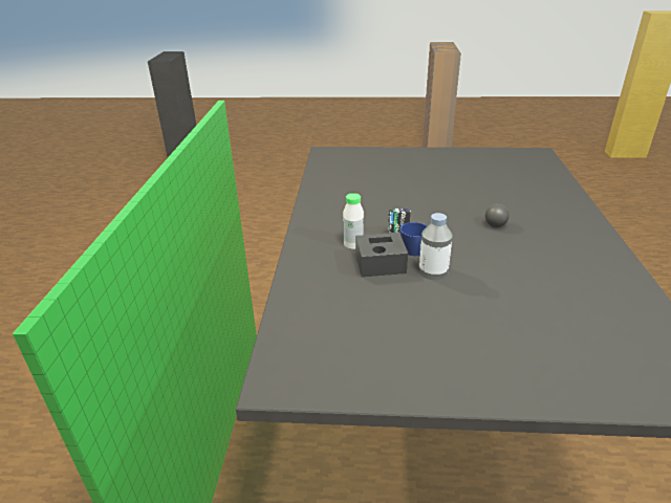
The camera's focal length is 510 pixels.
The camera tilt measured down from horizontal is 33 degrees.
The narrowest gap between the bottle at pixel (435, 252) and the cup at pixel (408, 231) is 3.4 cm.
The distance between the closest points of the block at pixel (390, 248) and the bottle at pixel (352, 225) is 2.8 cm.
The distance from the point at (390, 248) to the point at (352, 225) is 11.6 cm.
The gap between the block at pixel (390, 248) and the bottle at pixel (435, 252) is 2.7 cm.
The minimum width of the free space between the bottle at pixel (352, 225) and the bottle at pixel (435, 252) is 15.4 cm.
